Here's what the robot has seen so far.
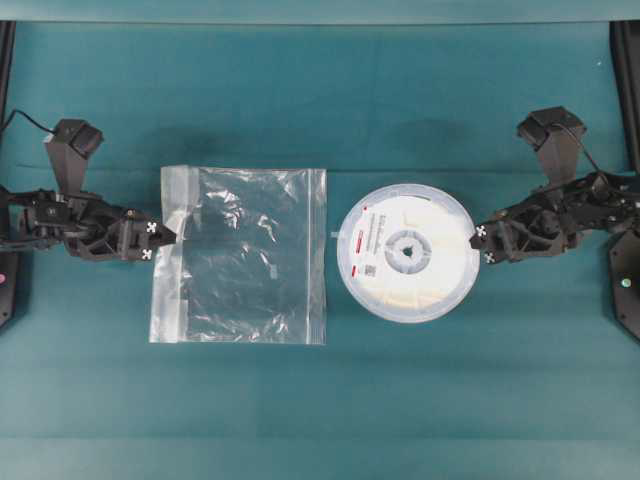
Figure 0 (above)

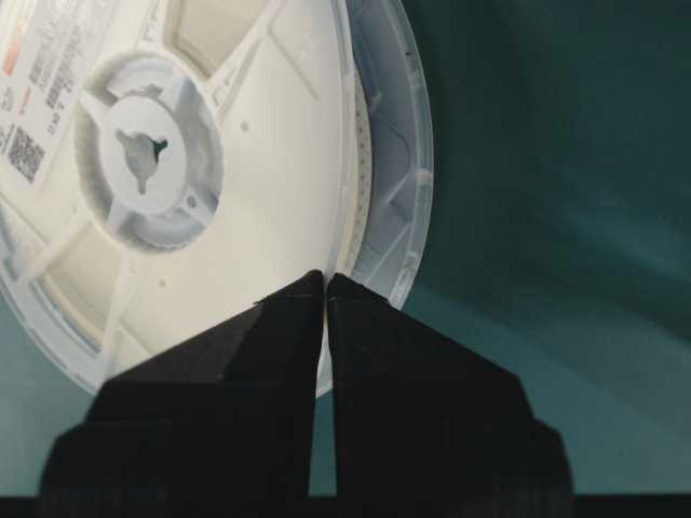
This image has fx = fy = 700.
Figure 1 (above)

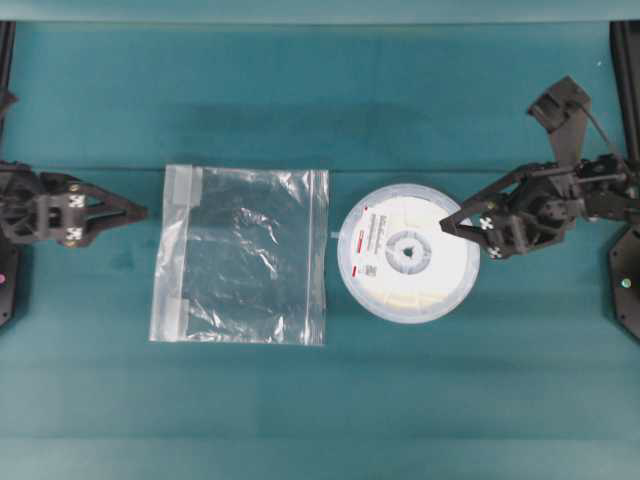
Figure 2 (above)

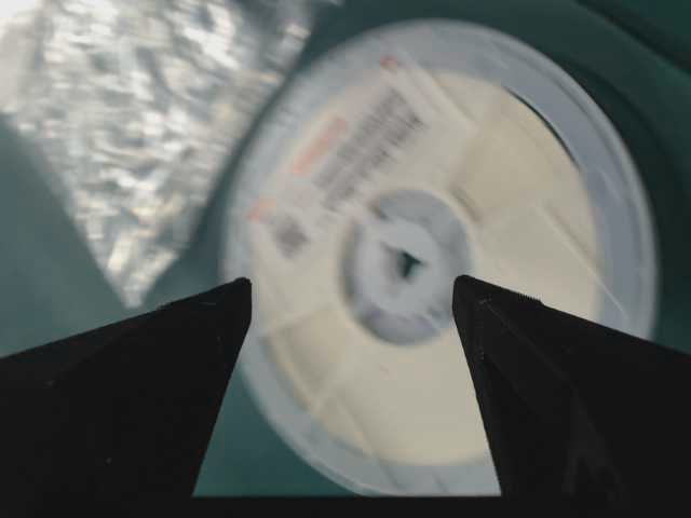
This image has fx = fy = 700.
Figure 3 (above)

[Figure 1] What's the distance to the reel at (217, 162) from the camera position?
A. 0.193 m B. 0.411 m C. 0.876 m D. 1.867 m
A

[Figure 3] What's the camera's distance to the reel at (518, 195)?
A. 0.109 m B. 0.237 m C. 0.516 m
B

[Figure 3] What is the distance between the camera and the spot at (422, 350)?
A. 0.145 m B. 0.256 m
B

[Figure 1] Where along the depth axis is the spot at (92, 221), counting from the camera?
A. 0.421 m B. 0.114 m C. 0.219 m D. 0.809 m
C

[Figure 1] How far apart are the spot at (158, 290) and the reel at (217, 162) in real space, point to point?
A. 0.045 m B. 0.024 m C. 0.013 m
A

